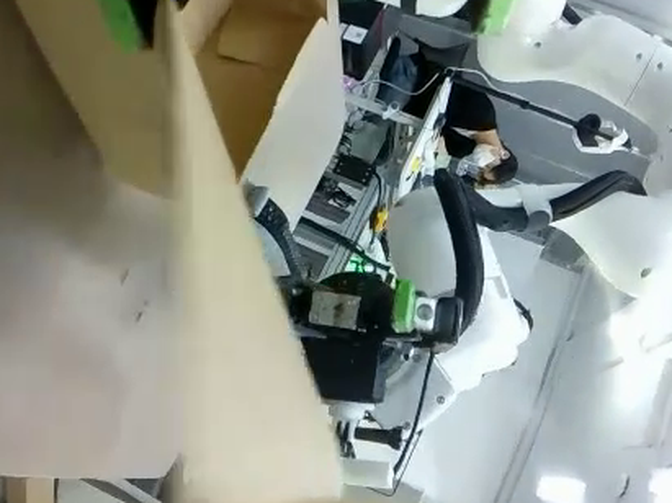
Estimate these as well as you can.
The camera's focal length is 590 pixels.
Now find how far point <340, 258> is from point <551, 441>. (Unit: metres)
3.65

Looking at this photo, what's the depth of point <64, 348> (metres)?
0.42

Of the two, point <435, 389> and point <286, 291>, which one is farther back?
point <435, 389>

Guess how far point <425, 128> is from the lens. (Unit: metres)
2.27

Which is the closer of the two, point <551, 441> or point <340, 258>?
point <340, 258>

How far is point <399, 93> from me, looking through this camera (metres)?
2.58

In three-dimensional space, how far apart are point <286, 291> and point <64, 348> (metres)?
0.19

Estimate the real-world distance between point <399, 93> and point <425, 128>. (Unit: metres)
0.38

